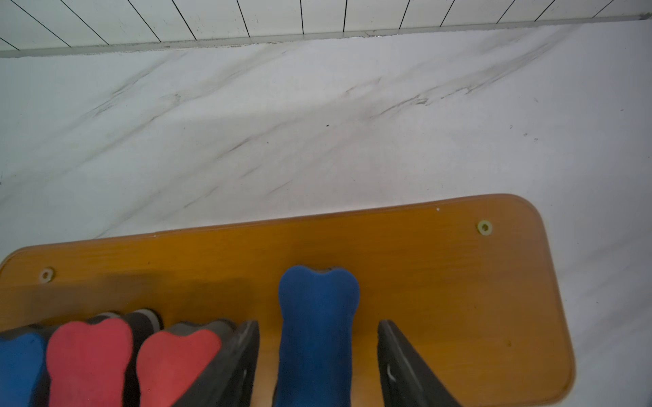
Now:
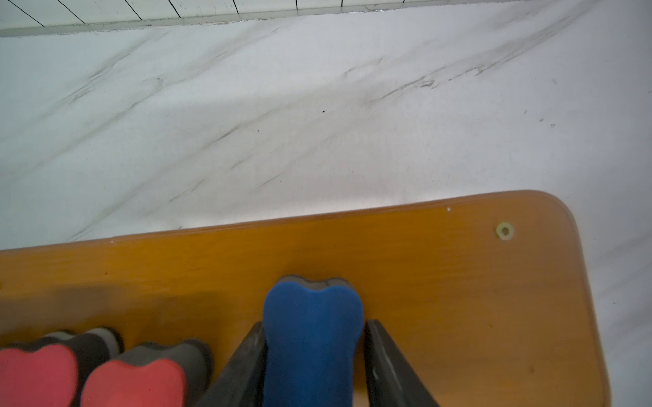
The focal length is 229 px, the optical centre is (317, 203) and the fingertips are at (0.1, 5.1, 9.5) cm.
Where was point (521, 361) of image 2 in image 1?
[500, 336]
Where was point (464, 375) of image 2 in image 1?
[454, 348]
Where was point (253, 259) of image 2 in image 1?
[274, 251]
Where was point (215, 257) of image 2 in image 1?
[242, 249]
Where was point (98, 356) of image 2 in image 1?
[145, 330]
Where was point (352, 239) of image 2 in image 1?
[357, 234]
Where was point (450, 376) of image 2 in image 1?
[441, 350]
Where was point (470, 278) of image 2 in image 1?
[456, 267]
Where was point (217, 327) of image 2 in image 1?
[242, 308]
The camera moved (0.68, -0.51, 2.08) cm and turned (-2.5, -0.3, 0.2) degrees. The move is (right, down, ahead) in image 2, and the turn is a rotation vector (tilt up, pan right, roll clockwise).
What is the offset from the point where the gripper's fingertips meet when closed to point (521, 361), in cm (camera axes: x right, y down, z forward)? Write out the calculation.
Same point in image 1: (500, 336)
Lens distortion: small
With the camera's turn undone = (500, 336) rotated by (2.5, 0.3, -0.2) degrees = (498, 323)
Parallax in y = 323 - 361 = -38 px
Pixels from centre = 323 - 203 = 120 px
Depth = (focal length * move down - pixels from centre * move ahead) / parallax = (229 * (-0.51) - 120 * 2.08) / (-38) = (-116.79 - 249.6) / (-38) = -366.39 / (-38) = 9.6 cm
Right of the camera ≈ 8.6 cm
Down from the camera ≈ 6.2 cm
Offset = (right, down, depth) - fingertips = (8.6, 6.2, 9.6) - (0.1, 5.1, 9.5) = (8.5, 1.1, 0.1) cm
Between the fingers? no
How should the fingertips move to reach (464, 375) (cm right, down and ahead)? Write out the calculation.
Same point in image 1: (454, 348)
Lens distortion: small
With the camera's turn undone = (454, 348) rotated by (2.5, 0.3, -0.2) degrees = (453, 334)
Parallax in y = 334 - 375 = -41 px
Pixels from centre = 334 - 203 = 131 px
Depth = (focal length * move down - pixels from centre * move ahead) / parallax = (229 * (-0.51) - 131 * 2.08) / (-41) = (-116.79 - 272.48) / (-41) = -389.27 / (-41) = 9.5 cm
Right of the camera ≈ 6.2 cm
Down from the camera ≈ 6.7 cm
Offset = (right, down, depth) - fingertips = (6.2, 6.7, 9.5) - (0.1, 5.1, 9.5) = (6.1, 1.6, 0.0) cm
Between the fingers? no
